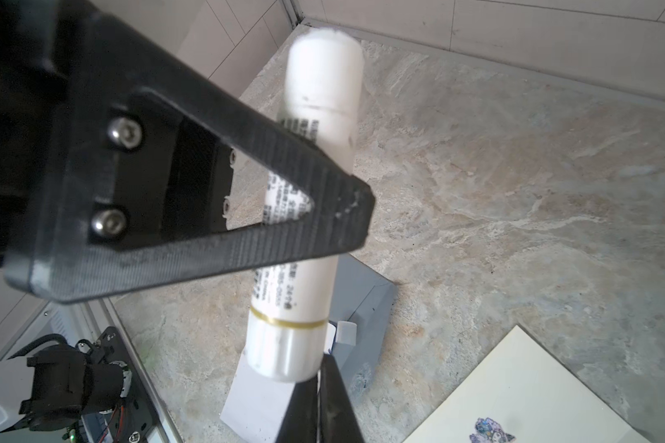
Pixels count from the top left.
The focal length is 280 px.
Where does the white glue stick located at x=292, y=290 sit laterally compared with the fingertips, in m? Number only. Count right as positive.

-0.005

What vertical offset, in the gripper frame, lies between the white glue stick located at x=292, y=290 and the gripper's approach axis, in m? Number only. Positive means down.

-0.036

